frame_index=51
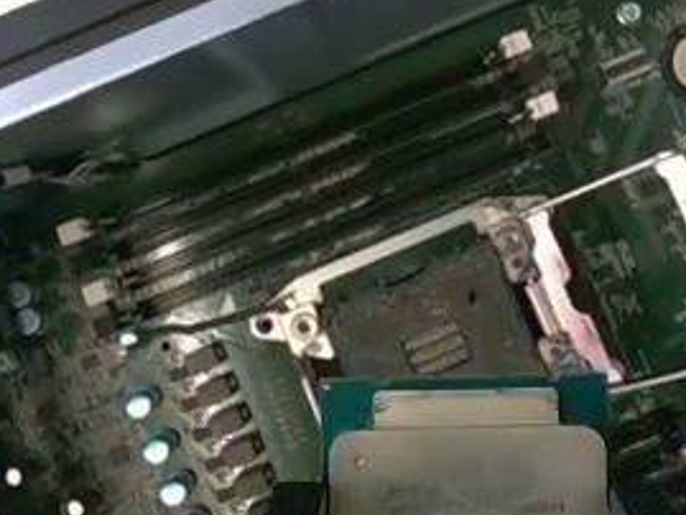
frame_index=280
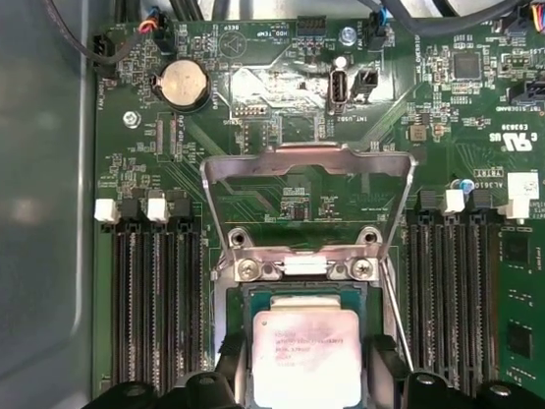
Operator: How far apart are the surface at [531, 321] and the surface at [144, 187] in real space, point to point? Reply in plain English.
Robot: distance from the surface at [531, 321] to the surface at [144, 187] is roughly 16.0 cm
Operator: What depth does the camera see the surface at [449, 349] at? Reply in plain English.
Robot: From the lens, the surface at [449, 349] is about 15.8 cm away.
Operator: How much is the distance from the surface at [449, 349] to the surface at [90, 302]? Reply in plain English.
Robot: The surface at [449, 349] and the surface at [90, 302] are 15.1 cm apart.
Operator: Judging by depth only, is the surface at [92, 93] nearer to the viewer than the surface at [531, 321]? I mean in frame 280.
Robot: No.
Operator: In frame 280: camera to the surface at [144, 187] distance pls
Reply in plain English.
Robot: The picture puts the surface at [144, 187] at a depth of 17.0 cm.
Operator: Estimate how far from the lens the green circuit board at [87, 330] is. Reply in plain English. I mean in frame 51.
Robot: Seen from the camera, the green circuit board at [87, 330] lies at a depth of 33.3 cm.
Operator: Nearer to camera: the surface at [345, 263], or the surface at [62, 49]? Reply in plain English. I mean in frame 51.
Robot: Checking the surface at [345, 263] against the surface at [62, 49], the one with less depth is the surface at [62, 49].
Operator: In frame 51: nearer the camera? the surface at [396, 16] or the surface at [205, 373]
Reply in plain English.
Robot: The surface at [396, 16] and the surface at [205, 373] differ in depth, and the closer of them is the surface at [396, 16].
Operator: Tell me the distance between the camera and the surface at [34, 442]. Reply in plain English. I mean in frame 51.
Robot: Along the camera's viewing axis, the surface at [34, 442] is 33.6 cm out.
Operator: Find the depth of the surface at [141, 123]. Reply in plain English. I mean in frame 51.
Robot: The estimated depth of the surface at [141, 123] from the camera is 29.7 cm.
